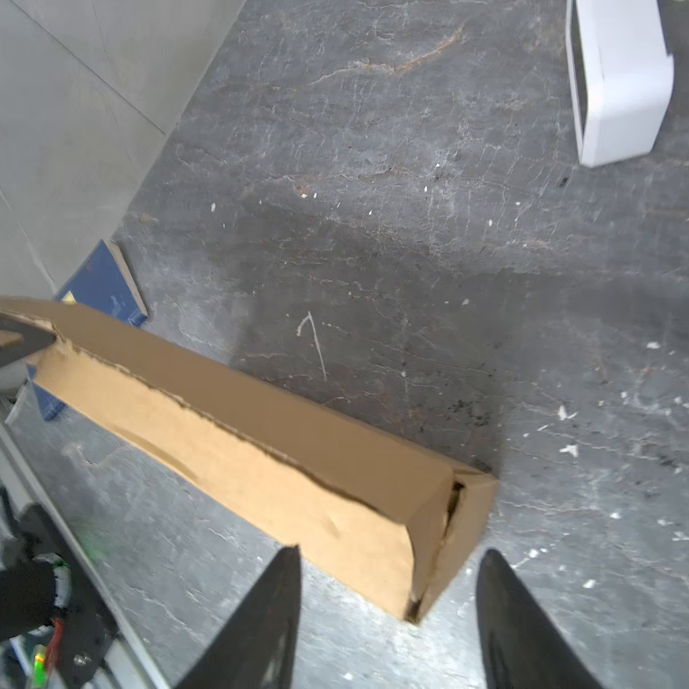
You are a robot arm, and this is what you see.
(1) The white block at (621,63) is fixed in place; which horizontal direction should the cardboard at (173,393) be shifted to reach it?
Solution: right
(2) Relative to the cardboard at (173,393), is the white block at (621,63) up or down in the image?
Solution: up
